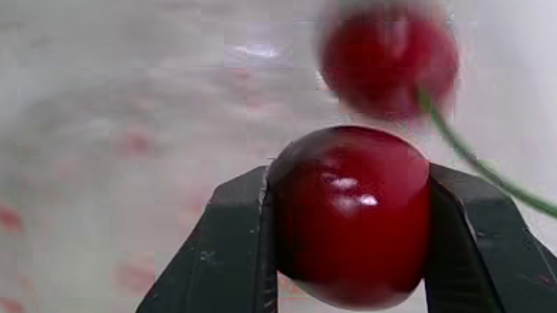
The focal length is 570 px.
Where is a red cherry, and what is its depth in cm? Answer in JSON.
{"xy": [348, 185], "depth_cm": 8.1}
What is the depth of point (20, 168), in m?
0.16
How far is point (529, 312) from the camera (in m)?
0.06
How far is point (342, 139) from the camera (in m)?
0.09
